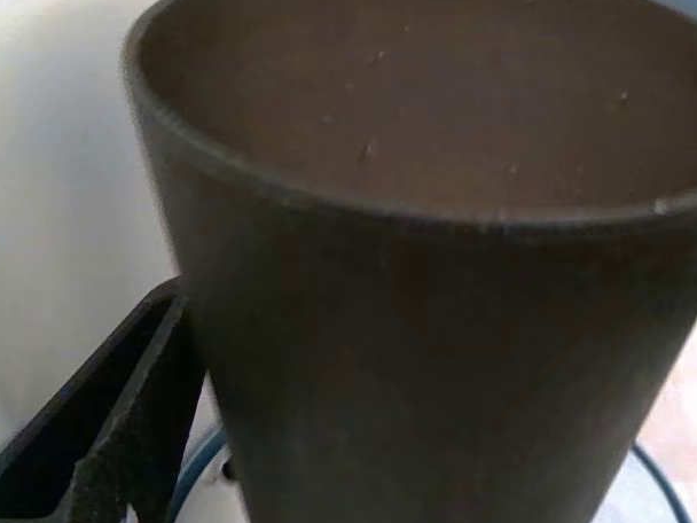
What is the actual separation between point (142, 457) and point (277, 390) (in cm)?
2.2

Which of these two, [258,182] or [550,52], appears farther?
[550,52]

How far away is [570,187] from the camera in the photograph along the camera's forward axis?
12.6 cm

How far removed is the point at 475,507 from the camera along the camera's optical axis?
0.092 m

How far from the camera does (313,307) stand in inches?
2.93

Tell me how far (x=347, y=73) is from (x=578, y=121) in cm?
3.9

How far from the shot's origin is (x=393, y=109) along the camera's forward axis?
133 millimetres

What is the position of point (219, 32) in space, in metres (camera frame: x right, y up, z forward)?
(-0.018, 0.032, 0.111)

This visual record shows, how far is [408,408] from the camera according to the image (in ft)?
0.262

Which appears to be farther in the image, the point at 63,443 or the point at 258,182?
the point at 63,443

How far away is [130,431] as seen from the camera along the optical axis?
9.2 centimetres

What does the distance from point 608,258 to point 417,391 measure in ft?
0.080

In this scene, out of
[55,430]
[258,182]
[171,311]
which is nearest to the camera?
[258,182]

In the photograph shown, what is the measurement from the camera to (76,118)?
0.112 metres

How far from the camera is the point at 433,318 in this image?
7.0 cm

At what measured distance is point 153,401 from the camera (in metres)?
0.099

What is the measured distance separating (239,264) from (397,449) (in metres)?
0.028

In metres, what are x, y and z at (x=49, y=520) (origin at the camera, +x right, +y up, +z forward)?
(-0.030, -0.027, 0.078)

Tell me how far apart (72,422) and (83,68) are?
5.2cm

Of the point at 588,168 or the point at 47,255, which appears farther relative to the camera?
the point at 588,168

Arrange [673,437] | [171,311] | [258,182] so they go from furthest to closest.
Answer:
[673,437], [171,311], [258,182]

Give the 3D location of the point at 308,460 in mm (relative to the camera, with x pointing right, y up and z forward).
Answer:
(-5, -25, 93)

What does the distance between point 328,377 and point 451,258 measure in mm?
22
